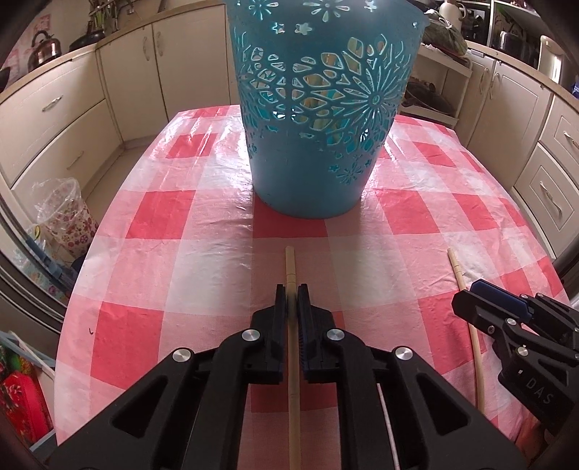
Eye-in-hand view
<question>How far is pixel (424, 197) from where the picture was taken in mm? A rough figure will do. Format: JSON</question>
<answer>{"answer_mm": 199}</answer>
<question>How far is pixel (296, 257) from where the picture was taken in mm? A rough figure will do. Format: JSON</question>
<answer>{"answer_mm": 150}</answer>
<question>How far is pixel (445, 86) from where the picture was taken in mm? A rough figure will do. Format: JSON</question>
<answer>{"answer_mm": 759}</answer>
